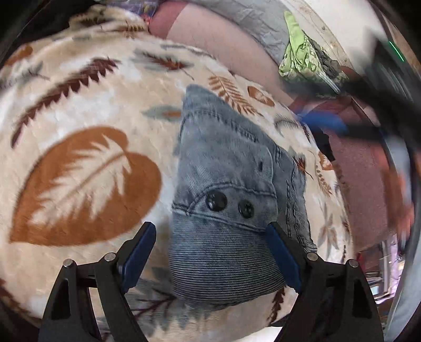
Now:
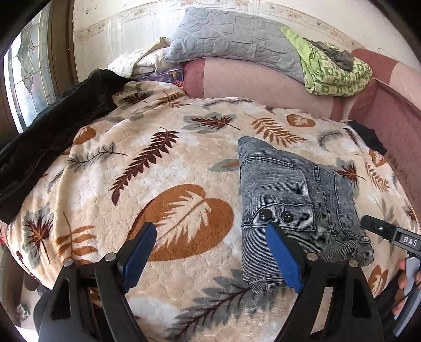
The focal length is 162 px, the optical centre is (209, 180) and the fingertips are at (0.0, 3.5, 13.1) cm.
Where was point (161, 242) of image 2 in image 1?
[55, 215]
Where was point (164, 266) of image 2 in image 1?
[60, 255]
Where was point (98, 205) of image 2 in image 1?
out of view
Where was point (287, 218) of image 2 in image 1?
[247, 212]
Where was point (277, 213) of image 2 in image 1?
[234, 201]
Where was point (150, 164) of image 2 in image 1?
[70, 93]
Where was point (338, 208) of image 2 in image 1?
[295, 204]
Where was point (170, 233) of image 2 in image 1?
[68, 200]
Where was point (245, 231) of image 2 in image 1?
[179, 219]
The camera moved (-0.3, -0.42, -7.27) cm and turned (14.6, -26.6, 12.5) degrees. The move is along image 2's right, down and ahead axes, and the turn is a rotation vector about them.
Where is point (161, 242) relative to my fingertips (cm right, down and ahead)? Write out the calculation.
Same point in image 1: (55, 215)
Lens distortion: too large to triangulate
Estimated depth ≈ 18.3 cm
Right of the camera ≈ -5.9 cm
Down from the camera ≈ 7.7 cm
Offset = (right, down, depth) - fingertips = (-5.9, 7.7, 18.3) - (0.0, 3.5, 13.1) = (-5.9, 4.2, 5.2) cm
Between the fingers? no
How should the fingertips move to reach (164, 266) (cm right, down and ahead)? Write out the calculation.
Same point in image 1: (60, 255)
Lens distortion: too large to triangulate
Estimated depth ≈ 16.3 cm
Right of the camera ≈ -5.3 cm
Down from the camera ≈ 9.9 cm
Offset = (right, down, depth) - fingertips = (-5.3, 9.9, 16.3) - (0.0, 3.5, 13.1) = (-5.3, 6.4, 3.2) cm
Between the fingers? no
